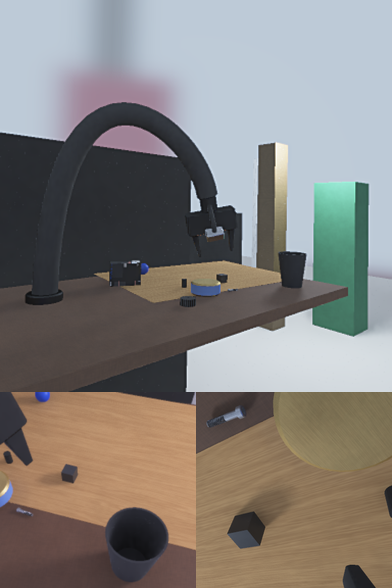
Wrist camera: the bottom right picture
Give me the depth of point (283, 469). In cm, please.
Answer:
20.4 centimetres.
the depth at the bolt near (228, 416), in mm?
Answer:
170 millimetres.
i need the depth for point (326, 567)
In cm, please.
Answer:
29.4 centimetres.
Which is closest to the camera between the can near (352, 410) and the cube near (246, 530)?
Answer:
The can.
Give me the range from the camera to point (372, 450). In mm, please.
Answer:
144 millimetres.
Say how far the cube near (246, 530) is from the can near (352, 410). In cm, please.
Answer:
14.9 centimetres.
